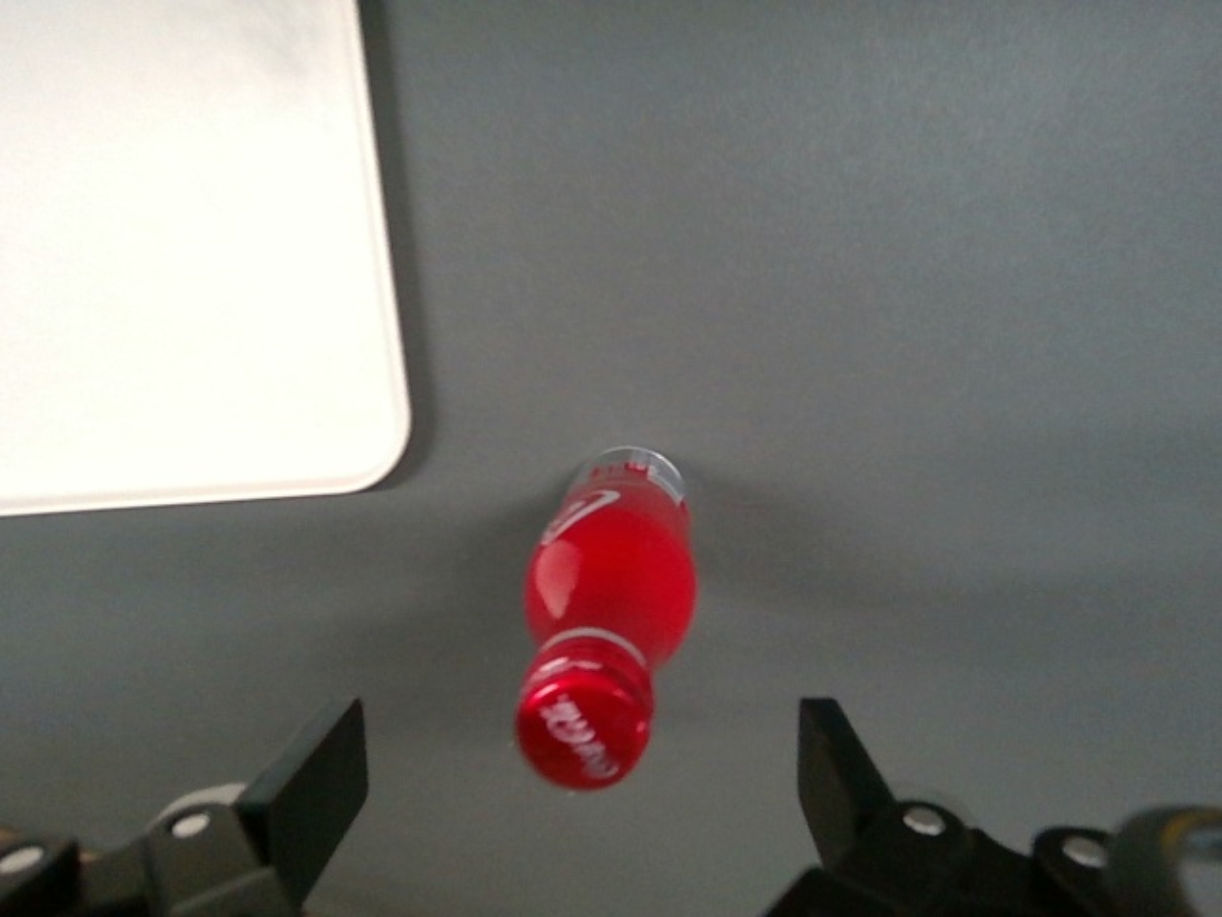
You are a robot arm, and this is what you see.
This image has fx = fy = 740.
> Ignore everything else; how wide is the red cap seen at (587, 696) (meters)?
0.027 m.
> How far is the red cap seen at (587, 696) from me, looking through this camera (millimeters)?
145 mm.
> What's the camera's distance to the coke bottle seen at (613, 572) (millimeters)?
194 mm.
